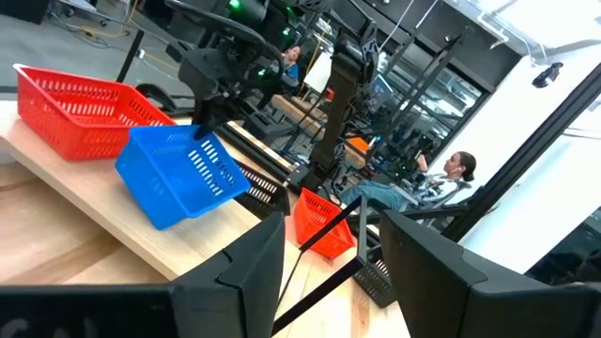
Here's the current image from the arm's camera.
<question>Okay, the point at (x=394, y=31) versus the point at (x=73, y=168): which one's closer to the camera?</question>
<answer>the point at (x=73, y=168)</answer>
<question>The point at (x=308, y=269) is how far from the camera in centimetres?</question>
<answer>54 cm</answer>
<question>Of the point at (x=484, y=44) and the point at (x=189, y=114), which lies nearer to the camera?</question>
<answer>the point at (x=189, y=114)</answer>
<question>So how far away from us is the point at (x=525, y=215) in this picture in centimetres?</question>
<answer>348 cm</answer>
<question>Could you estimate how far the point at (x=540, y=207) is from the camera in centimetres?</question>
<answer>340 cm</answer>
